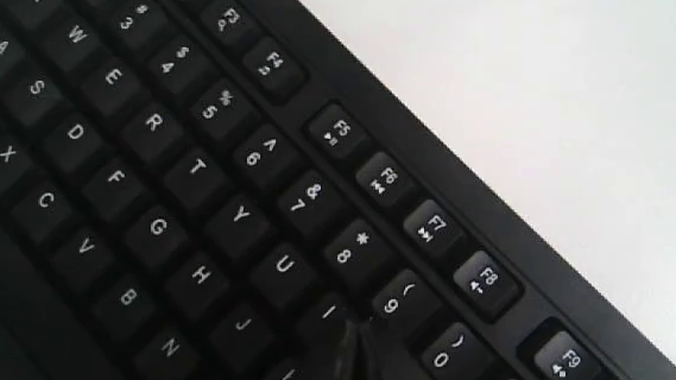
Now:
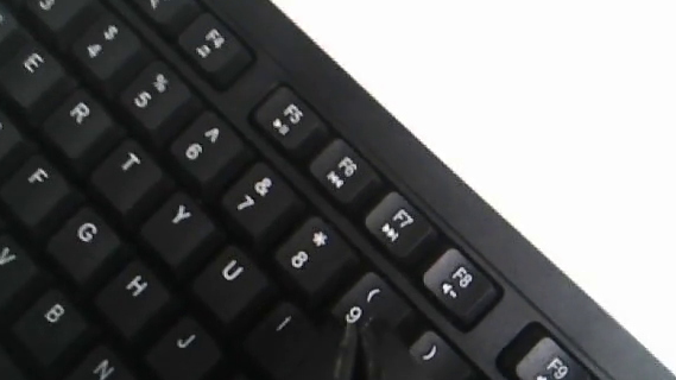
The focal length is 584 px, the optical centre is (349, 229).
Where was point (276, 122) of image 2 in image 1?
[326, 135]
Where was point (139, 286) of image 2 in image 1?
[203, 275]
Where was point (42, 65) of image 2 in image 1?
[121, 79]
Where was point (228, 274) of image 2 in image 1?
[281, 267]
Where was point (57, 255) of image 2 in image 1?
[132, 246]
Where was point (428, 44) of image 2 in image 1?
[460, 67]
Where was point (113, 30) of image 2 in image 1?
[185, 49]
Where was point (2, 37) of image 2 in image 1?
[86, 53]
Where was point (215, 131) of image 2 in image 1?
[273, 141]
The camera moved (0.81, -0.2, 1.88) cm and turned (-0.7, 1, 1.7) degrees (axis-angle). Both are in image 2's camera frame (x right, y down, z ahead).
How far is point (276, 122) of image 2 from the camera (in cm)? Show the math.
Match in image 1: (326, 135)
Lens distortion: small
Corrected for the turn = (326, 135) rotated by (0.7, -1, -1.7) degrees = (313, 128)
Disparity in x = 313 − 276 = 37 px
Pixels from centre = 313 − 349 = -36 px
Depth = (focal length × move right − pixels from centre × move ahead) / disparity = (584 × 0.81 − (-36) × 1.88) / 37 = (473.04 − (-67.68)) / 37 = 540.72 / 37 = 14.6 cm
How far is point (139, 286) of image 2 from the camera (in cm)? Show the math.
Match in image 1: (203, 275)
Lens distortion: small
Corrected for the turn = (203, 275) rotated by (0.7, -1, -1.7) degrees = (194, 272)
Disparity in x = 194 − 139 = 55 px
Pixels from centre = 194 − 349 = -155 px
Depth = (focal length × move right − pixels from centre × move ahead) / disparity = (584 × 0.81 − (-155) × 1.88) / 55 = (473.04 − (-291.4)) / 55 = 764.44 / 55 = 13.9 cm
